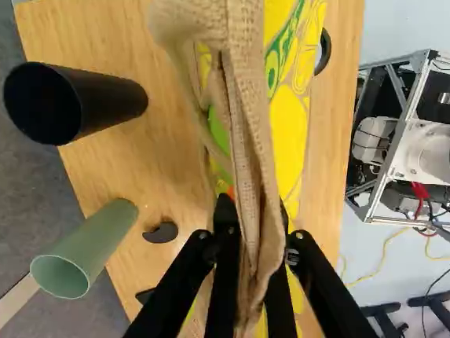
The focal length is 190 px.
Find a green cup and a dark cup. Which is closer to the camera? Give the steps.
Green cup: pixel (65, 271), depth ≈ 29.8 cm
Dark cup: pixel (56, 104), depth ≈ 24.5 cm
Comparison: 24.5 < 29.8
Answer: dark cup
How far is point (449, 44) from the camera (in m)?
0.96
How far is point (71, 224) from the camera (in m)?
0.43
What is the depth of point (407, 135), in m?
0.55
